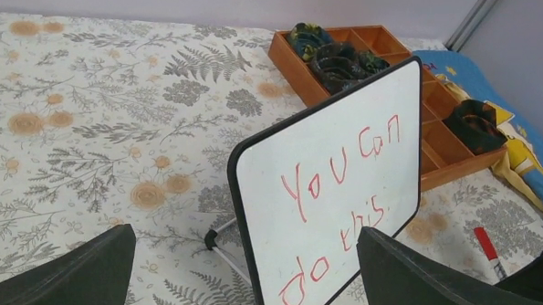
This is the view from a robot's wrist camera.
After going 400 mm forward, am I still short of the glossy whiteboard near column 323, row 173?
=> No
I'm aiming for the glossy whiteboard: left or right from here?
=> Right
